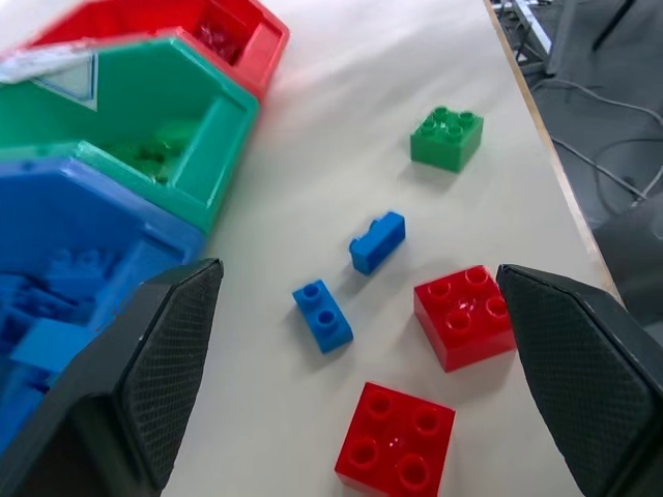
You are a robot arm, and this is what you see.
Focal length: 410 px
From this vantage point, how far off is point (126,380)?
approximately 5.9 cm
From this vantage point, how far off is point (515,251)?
approximately 19.1 cm
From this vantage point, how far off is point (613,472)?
approximately 6.4 cm
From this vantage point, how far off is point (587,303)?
approximately 7.3 cm
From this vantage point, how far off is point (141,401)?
approximately 6.1 cm
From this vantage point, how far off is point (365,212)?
approximately 23.2 cm
